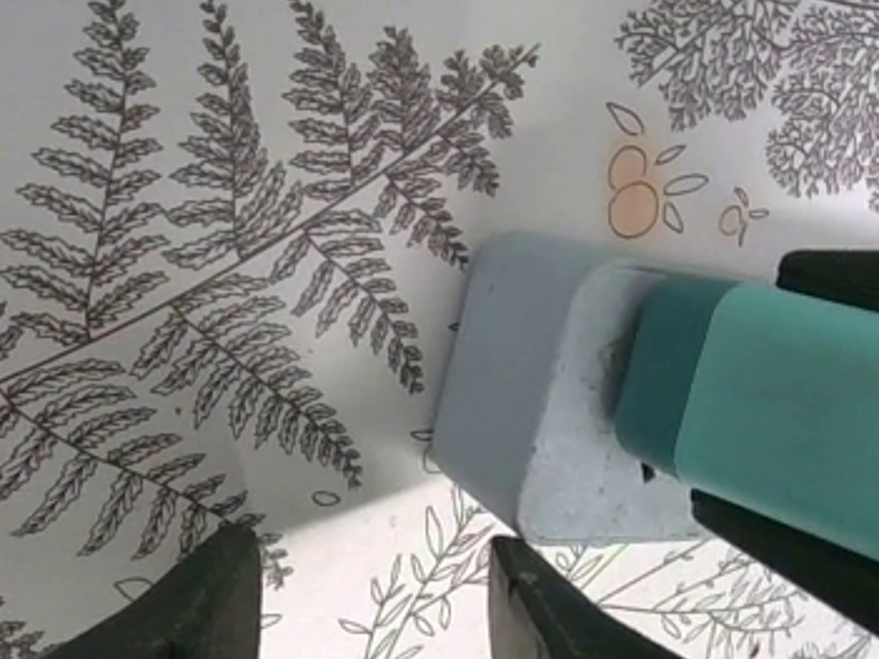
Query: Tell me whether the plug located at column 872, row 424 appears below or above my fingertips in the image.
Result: above
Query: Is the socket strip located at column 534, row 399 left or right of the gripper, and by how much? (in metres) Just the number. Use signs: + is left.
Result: -0.023
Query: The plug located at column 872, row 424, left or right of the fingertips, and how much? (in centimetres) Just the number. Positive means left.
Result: -5.4
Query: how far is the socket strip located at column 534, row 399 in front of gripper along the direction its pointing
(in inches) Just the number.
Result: 0.4
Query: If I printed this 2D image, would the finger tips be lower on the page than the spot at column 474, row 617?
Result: no
